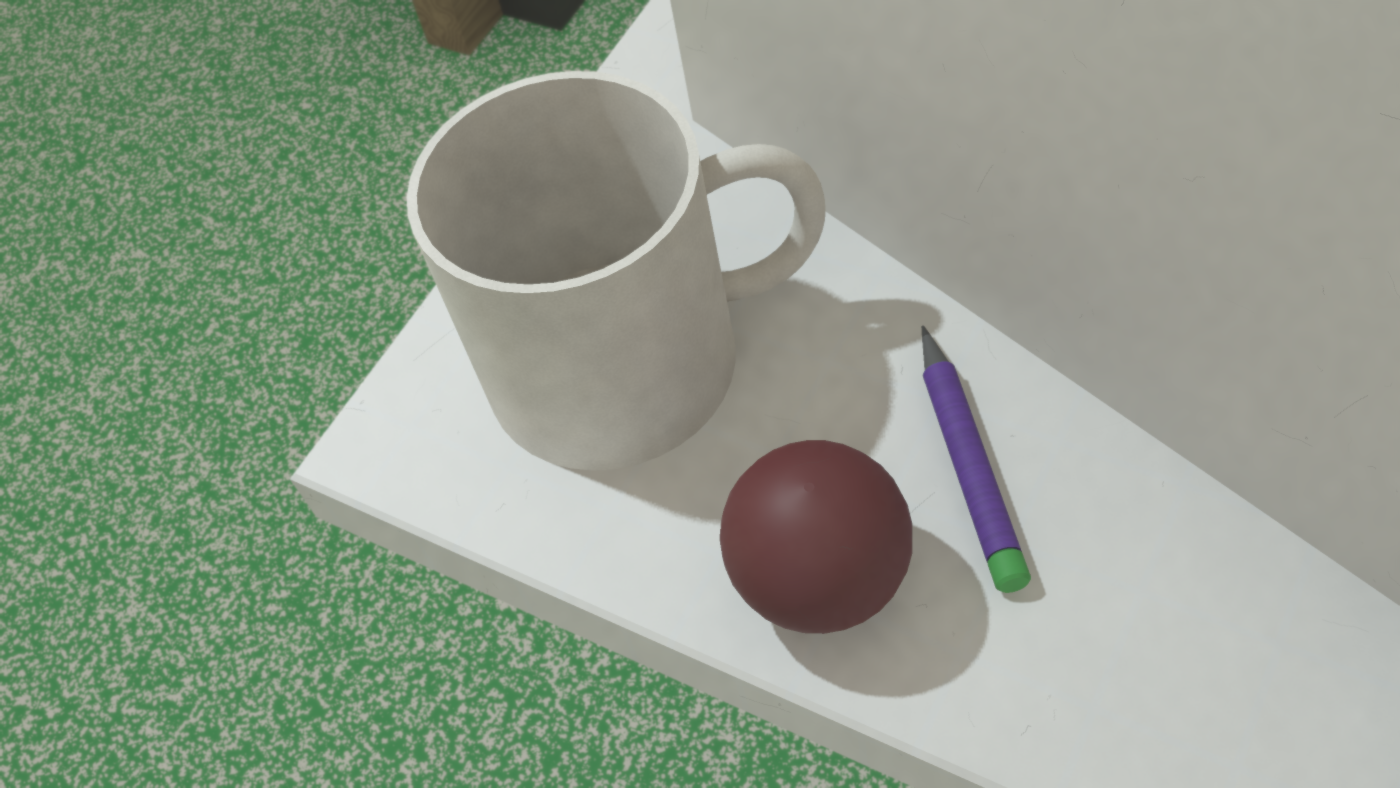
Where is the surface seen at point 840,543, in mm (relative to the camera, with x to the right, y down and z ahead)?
(38, 40, 393)

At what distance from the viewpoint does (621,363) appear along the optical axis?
17.00 inches

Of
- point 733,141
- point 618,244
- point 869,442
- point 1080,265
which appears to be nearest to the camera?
point 1080,265

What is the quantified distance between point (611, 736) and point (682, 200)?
815 millimetres

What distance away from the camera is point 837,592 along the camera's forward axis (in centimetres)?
39.6

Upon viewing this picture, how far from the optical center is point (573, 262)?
516 millimetres

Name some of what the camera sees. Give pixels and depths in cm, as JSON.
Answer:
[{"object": "ball", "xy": [816, 536], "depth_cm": 39.3}, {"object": "mug", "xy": [577, 214], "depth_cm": 49.7}]

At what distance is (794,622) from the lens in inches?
16.00

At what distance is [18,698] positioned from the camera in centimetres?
124.7

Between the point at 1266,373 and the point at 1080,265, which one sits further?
the point at 1080,265

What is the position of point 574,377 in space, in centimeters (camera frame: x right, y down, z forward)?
(-3.7, -0.5, 43.3)

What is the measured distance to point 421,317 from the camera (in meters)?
0.523

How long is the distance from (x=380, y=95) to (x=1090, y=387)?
4.228 feet

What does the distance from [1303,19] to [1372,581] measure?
18.4 cm

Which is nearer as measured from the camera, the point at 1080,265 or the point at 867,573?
the point at 867,573

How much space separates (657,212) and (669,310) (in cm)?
7.1

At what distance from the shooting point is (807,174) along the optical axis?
44.6cm

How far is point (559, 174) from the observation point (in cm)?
48.1
